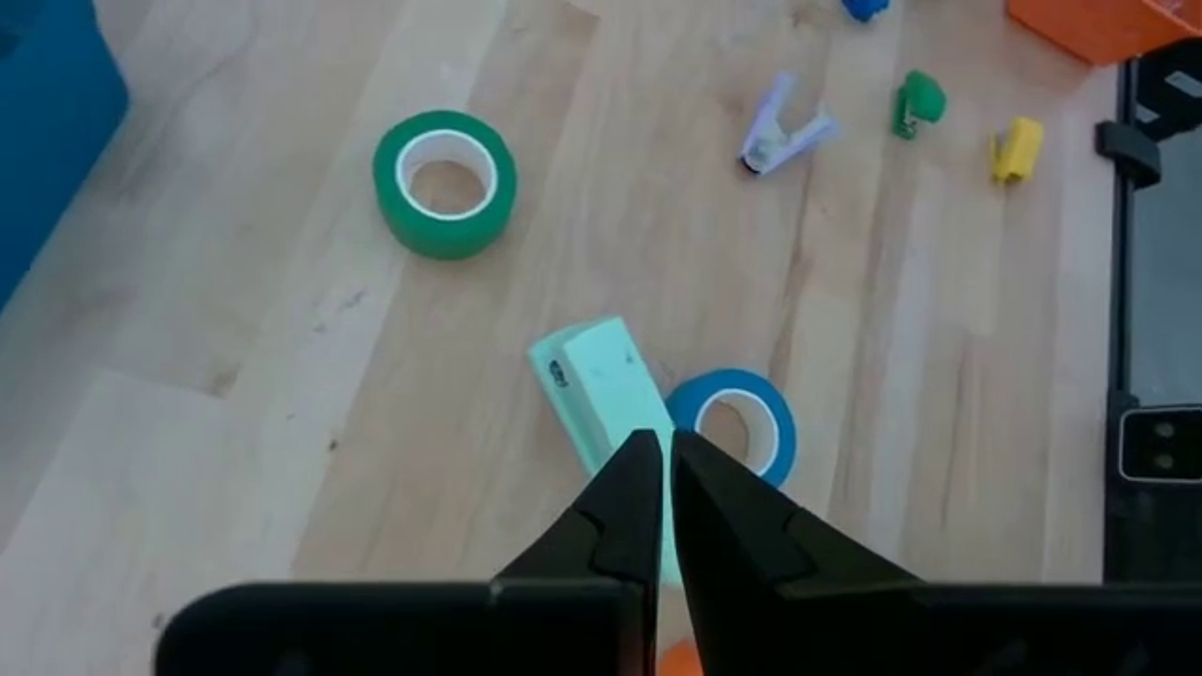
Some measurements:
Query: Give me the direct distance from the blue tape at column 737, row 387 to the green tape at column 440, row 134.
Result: 176mm
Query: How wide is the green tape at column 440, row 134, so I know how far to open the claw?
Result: 60mm
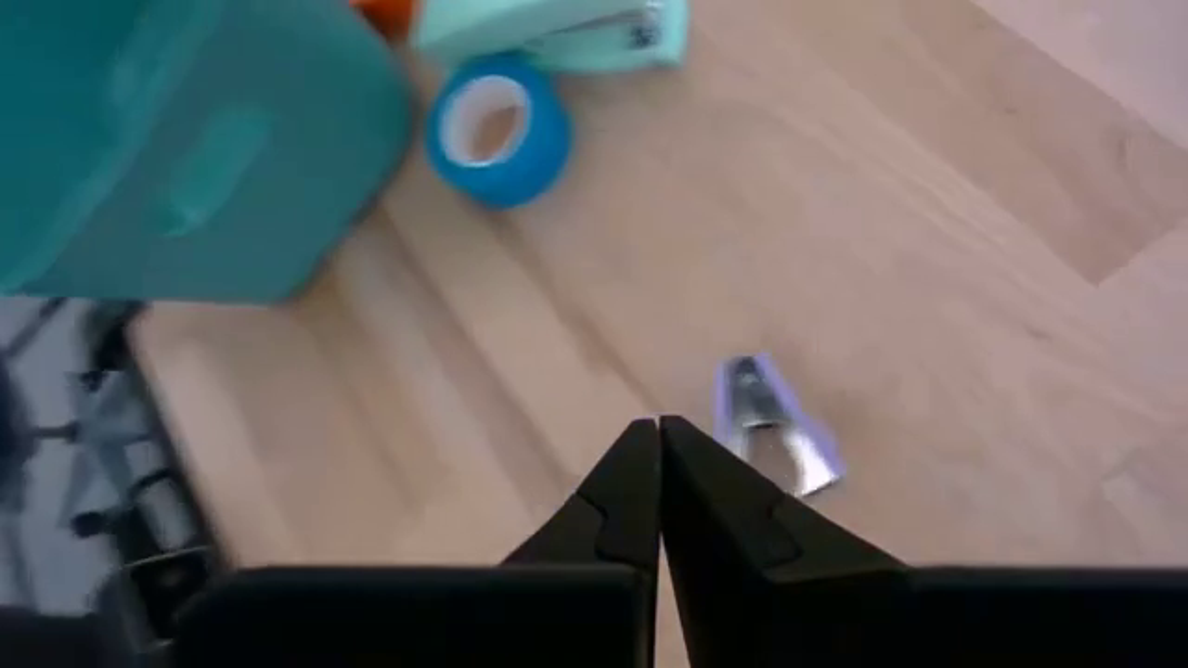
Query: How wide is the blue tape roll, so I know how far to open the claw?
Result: 65mm
